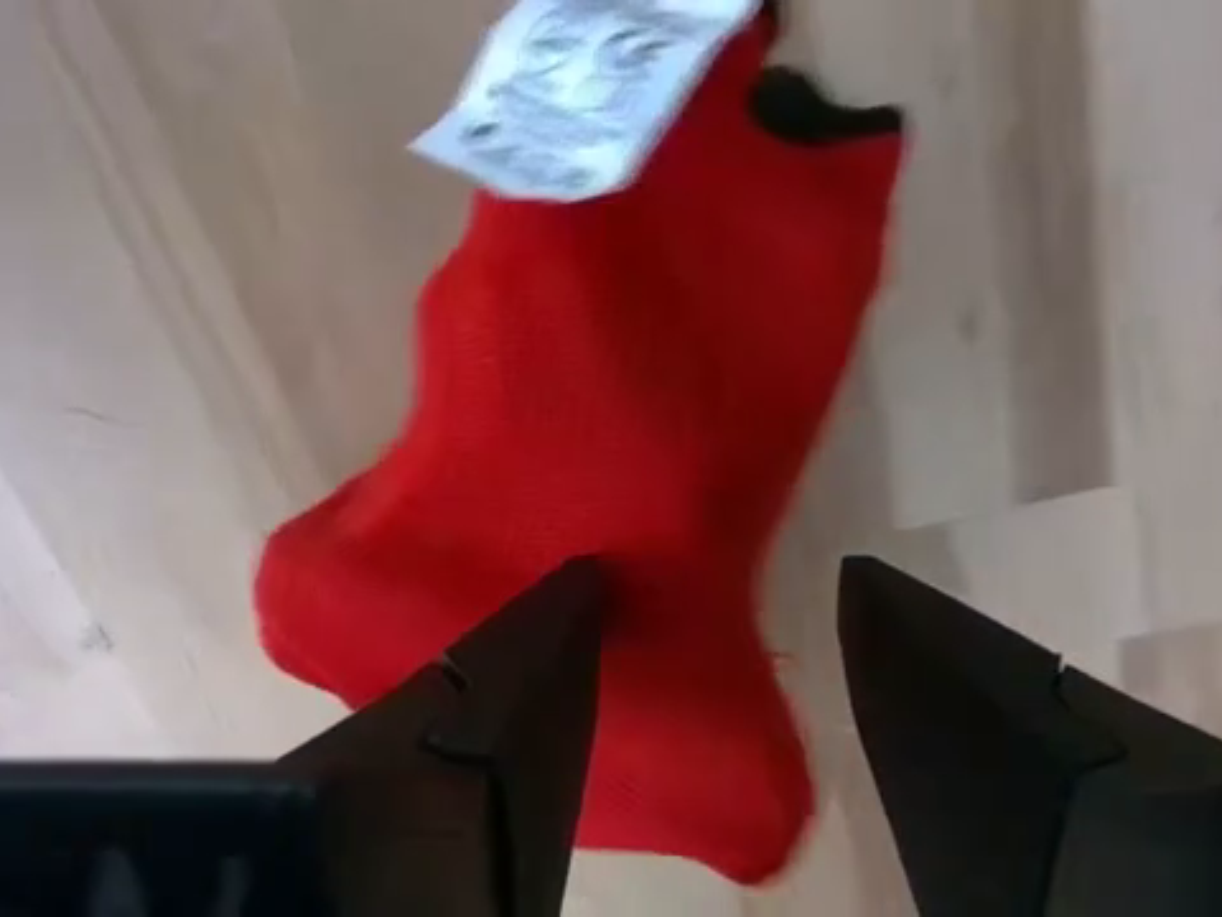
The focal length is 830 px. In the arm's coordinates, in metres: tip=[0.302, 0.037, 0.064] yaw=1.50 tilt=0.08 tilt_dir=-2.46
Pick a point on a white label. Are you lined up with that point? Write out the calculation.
White label: at (586, 72)
Spot straight below the gripper: (720, 583)
Offset right in the image ≈ -0.018 m
Offset up in the image ≈ 0.067 m
Image right, in the arm's axes = (cos(yaw), sin(yaw)) = (cos(1.50), sin(1.50)) = (0.071, 0.997)
Image up, in the arm's axes = (-sin(yaw), cos(yaw)) = (-0.997, 0.071)
Move = offset right · image right + offset up · image up = -0.018 · (0.071, 0.997) + 0.067 · (-0.997, 0.071) = (-0.068, -0.013) m
Target = tip + move = (0.302, 0.037) + (-0.068, -0.013) = (0.234, 0.024) m
Length of the move = √((-0.068)² + (-0.013)²) = 0.069 m
Lined up (within 0.02 m)? 0.069 ≥ 0.02, so no
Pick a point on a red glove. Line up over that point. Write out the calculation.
Red glove: at (645, 314)
Spot straight below the gripper: (720, 583)
Offset right in the image ≈ -0.012 m
Offset up in the image ≈ 0.036 m
Image right, in the arm's axes = (cos(yaw), sin(yaw)) = (cos(1.50), sin(1.50)) = (0.071, 0.997)
Image up, in the arm's axes = (-sin(yaw), cos(yaw)) = (-0.997, 0.071)
Move = offset right · image right + offset up · image up = -0.012 · (0.071, 0.997) + 0.036 · (-0.997, 0.071) = (-0.037, -0.009) m
Target = tip + move = (0.302, 0.037) + (-0.037, -0.009) = (0.265, 0.028) m
Length of the move = √((-0.037)² + (-0.009)²) = 0.038 m
Lined up already (within 0.02 m)? 0.038 ≥ 0.02, so no
